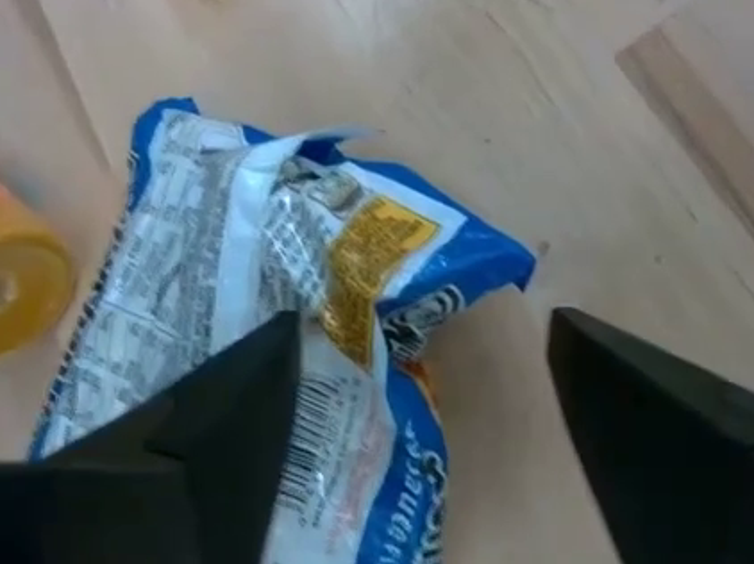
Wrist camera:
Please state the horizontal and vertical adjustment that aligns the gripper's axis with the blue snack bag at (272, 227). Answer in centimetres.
3.1 to the left; 2.0 up
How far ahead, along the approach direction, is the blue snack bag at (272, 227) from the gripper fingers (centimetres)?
0.7
